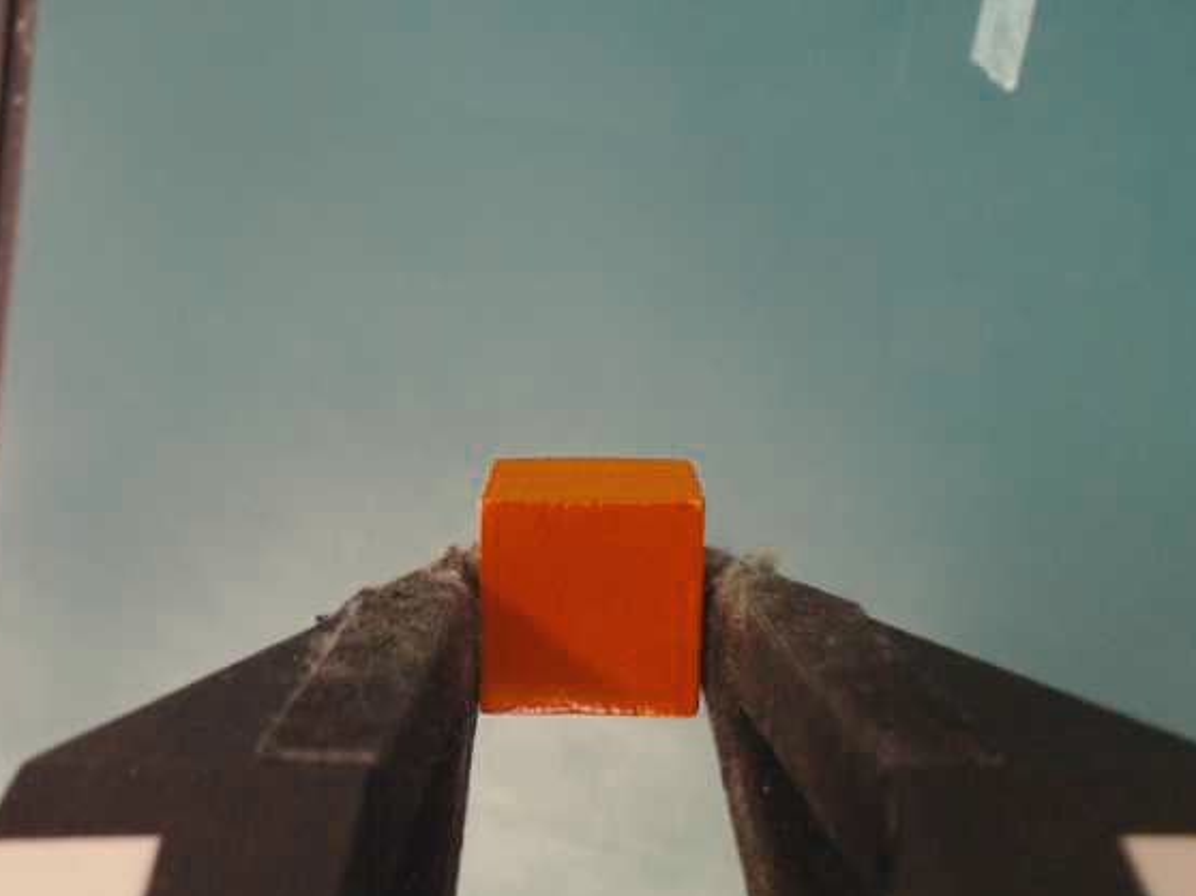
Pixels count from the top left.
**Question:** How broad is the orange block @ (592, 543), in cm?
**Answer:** 2.1 cm

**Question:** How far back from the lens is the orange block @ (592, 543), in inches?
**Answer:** 5.3 in

